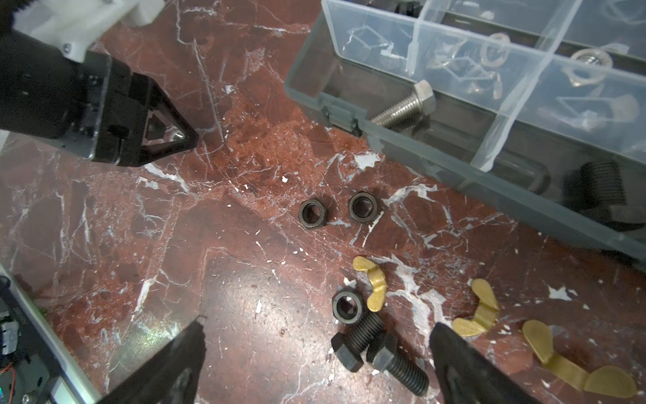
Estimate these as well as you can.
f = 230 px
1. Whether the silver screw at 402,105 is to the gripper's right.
Yep.
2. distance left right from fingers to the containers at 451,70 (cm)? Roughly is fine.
10 centimeters to the right.
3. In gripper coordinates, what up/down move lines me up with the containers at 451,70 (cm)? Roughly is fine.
9 centimeters up.
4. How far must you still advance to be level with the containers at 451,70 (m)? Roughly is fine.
0.12 meters.
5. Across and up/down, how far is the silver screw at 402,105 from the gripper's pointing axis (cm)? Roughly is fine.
7 centimeters to the right, then 7 centimeters up.
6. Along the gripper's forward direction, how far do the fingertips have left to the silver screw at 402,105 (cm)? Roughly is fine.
13 centimeters.
